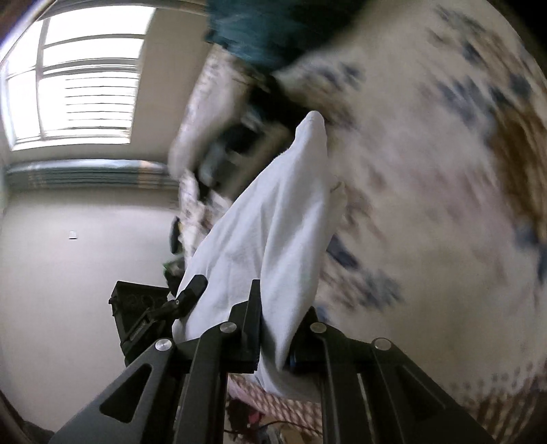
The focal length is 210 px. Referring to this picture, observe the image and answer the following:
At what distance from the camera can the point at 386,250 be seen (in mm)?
256

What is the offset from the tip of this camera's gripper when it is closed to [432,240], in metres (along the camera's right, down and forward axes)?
(0.196, -0.025, 0.073)

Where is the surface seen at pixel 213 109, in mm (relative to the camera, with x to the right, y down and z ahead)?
(-125, -260, 384)

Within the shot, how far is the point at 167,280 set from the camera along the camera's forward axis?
186.0 centimetres

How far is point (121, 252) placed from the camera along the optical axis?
5.771 feet

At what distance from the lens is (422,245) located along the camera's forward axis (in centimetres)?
21.3

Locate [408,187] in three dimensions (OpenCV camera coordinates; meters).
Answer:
(0.177, -0.057, 0.227)

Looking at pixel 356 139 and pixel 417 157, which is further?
pixel 356 139

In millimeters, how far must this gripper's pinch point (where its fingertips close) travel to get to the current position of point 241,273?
25

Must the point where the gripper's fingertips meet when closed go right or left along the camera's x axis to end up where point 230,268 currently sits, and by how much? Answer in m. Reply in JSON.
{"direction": "left", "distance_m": 0.031}

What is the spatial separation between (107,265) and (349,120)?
2.265m

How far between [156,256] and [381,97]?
7.461 ft

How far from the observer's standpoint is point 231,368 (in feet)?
0.214

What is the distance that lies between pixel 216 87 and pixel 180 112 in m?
1.444

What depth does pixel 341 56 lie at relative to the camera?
0.288 metres

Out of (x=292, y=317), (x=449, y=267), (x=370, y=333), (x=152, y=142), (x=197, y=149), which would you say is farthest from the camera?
(x=152, y=142)

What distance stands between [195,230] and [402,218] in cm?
82.4

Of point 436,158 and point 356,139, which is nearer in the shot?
point 436,158

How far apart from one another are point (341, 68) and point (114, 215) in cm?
243.8

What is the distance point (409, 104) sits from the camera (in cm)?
20.8

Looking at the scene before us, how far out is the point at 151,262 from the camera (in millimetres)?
1918

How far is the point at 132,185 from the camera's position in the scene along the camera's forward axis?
5.842ft

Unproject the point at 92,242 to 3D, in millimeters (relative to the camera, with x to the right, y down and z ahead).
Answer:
(-1857, 117, 1574)

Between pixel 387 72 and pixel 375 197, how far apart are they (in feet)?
0.694

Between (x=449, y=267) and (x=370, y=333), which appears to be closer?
(x=449, y=267)

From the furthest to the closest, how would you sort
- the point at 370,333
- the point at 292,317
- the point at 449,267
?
the point at 370,333
the point at 449,267
the point at 292,317

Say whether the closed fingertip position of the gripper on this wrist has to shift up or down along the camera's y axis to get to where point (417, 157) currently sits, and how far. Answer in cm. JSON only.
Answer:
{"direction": "up", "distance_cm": 13.1}
